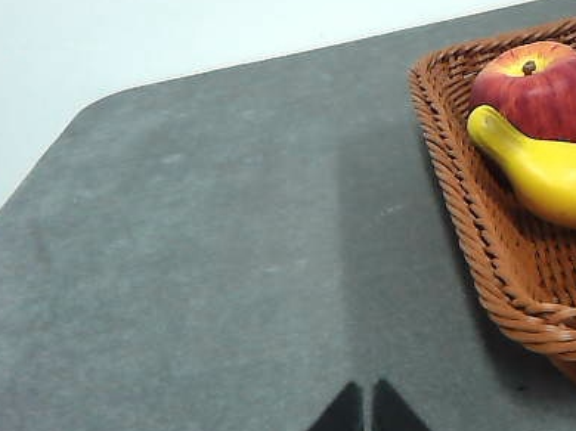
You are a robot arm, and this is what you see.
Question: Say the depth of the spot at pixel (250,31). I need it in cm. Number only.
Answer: 70.9

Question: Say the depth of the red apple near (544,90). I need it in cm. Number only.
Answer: 32.0

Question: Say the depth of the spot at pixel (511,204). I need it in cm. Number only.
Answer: 33.2

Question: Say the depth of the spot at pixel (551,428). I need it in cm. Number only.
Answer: 24.0

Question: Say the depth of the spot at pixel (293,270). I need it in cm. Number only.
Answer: 37.4

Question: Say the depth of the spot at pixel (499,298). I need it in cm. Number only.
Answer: 21.7

